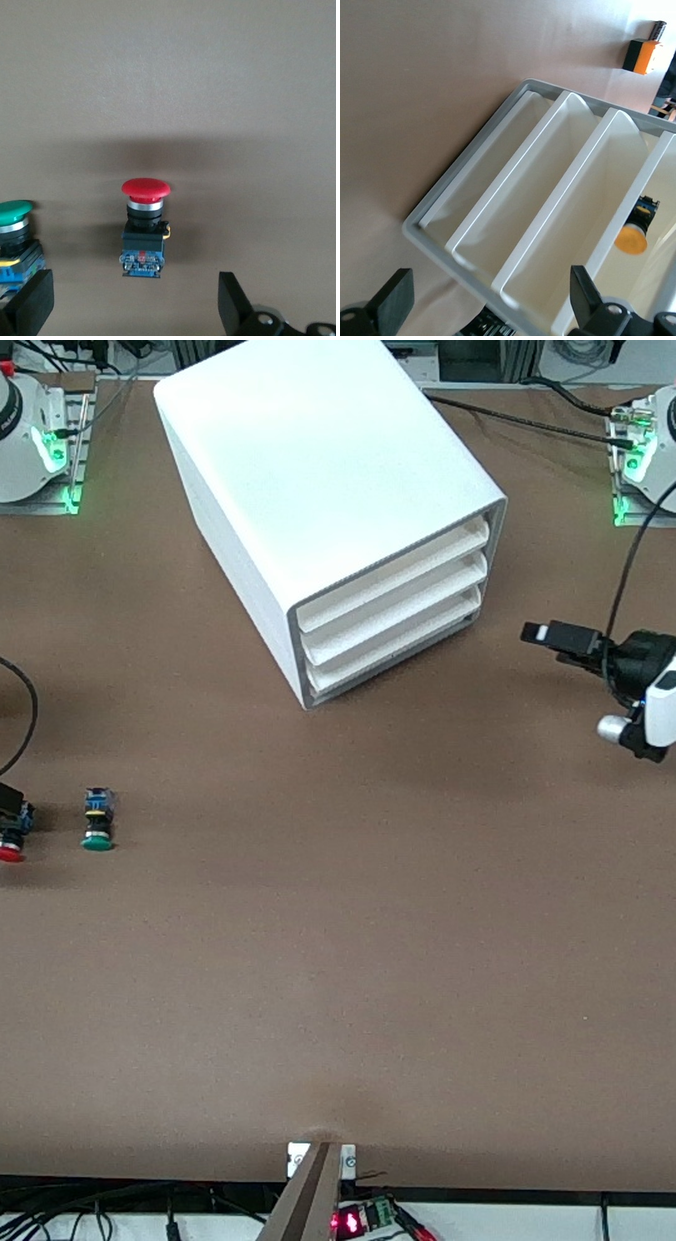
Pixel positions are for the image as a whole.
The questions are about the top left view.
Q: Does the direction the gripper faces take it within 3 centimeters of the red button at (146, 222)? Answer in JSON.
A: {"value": true}
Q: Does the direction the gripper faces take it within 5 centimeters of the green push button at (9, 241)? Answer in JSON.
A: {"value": false}
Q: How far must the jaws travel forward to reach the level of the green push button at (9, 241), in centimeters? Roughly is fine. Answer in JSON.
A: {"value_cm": 7}
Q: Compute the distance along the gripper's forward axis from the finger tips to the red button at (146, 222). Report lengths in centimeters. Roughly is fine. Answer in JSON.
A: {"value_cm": 6}
